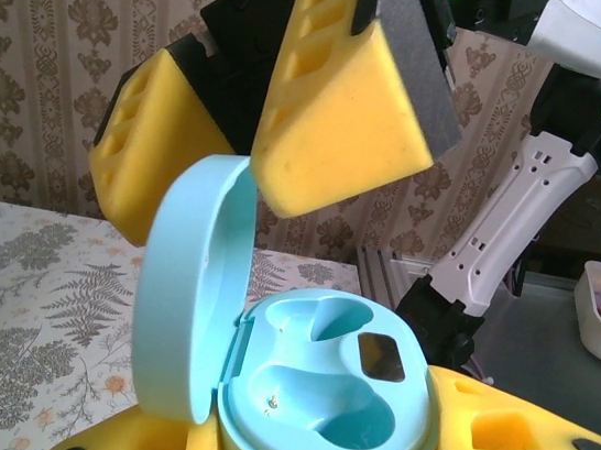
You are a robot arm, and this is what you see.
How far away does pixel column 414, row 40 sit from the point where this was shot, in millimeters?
Roughly 98 mm.
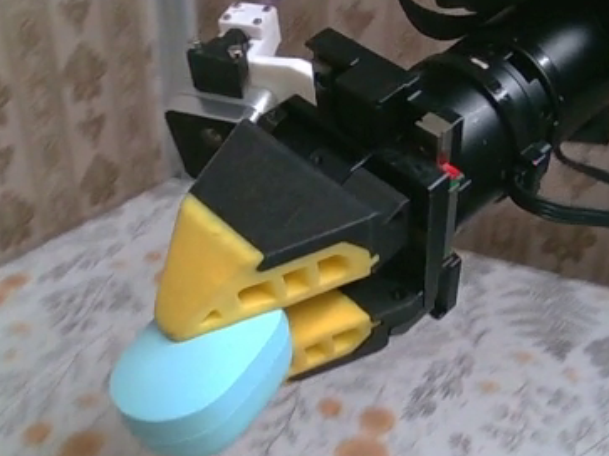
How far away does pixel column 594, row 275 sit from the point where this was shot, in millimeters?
Roughly 745 mm.
